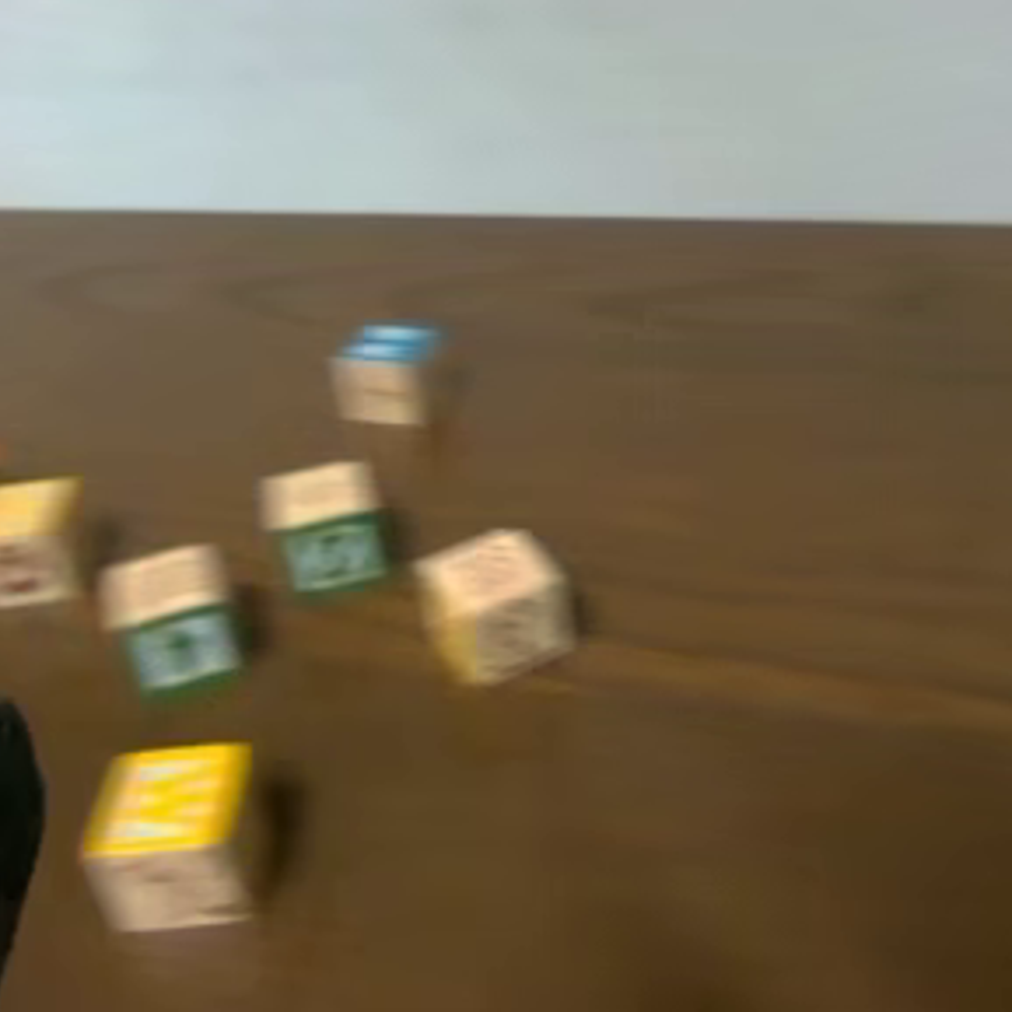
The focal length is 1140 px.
Looking at a see-through print of this image from the printed side, is the yellow block seen at (173, 789) to the right or left of the whitish block seen at (498, 611)?
left
If a line-scan sensor read this frame column by column starting from the right edge, which would it capture first, the whitish block seen at (498, 611) or the yellow block seen at (173, 789)?
the whitish block
